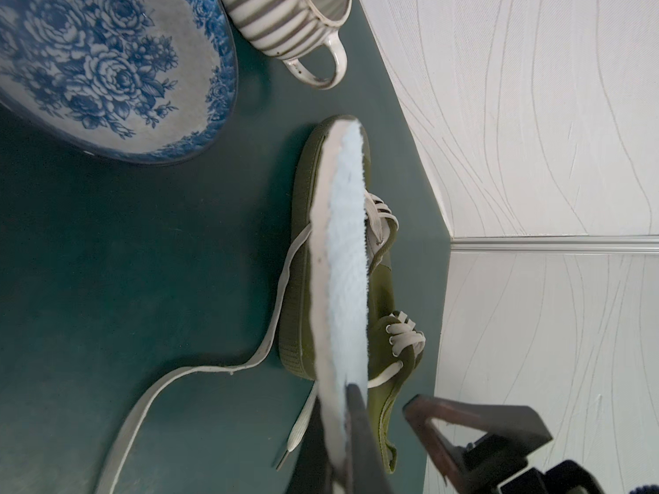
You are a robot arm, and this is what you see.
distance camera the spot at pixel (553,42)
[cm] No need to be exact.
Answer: 41 centimeters.
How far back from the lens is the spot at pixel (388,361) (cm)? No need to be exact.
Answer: 32 centimeters, roughly.
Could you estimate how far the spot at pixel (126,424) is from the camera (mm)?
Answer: About 173 millimeters.
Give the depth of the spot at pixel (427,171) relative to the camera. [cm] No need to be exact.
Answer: 67 centimeters, roughly.
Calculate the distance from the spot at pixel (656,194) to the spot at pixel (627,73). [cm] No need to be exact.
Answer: It's about 29 centimeters.
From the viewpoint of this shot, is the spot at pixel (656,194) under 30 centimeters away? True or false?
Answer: false
